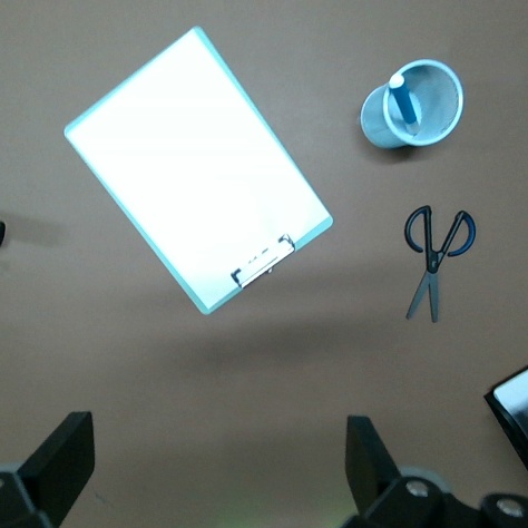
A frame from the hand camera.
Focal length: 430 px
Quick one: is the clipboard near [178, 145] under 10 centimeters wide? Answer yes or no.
No.
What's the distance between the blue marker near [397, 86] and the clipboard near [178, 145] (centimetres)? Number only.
27.6
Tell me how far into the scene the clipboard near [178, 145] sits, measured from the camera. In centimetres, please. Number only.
56.6
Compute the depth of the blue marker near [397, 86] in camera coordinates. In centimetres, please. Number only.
45.0
